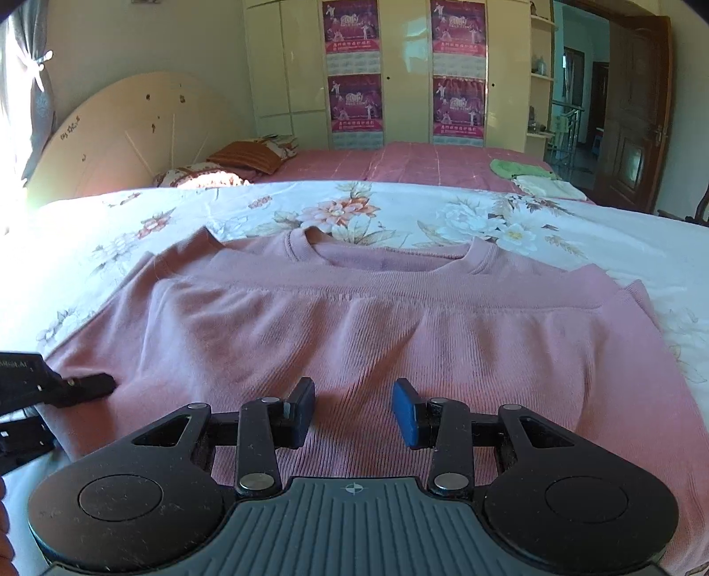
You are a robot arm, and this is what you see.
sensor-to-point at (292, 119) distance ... 7.3 ft
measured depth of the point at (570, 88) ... 10.2 ft
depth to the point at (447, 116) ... 6.7 ft
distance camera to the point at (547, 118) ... 7.2 ft
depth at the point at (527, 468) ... 0.2 ft
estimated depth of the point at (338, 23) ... 5.6 ft
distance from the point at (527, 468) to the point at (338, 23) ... 8.5 ft
